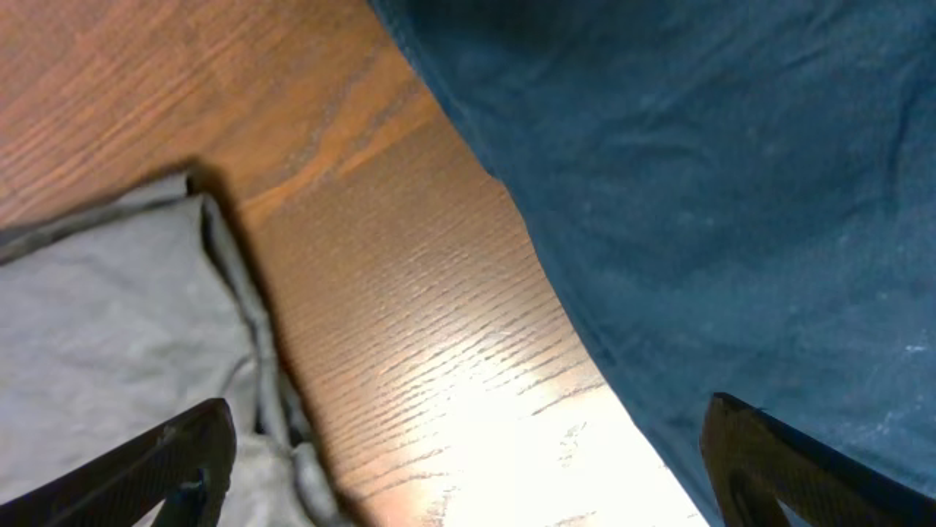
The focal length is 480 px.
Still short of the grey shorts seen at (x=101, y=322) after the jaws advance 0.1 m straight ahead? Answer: Yes.
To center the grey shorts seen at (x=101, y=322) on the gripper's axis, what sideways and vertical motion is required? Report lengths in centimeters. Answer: Left: 21.5 cm and down: 7.7 cm.
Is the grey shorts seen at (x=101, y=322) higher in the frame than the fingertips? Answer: Yes.
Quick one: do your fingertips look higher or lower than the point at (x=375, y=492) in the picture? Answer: Higher.
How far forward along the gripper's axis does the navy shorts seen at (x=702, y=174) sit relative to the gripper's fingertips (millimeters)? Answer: Approx. 149 mm.
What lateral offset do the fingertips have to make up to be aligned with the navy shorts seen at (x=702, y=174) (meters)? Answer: Right: 0.112 m.
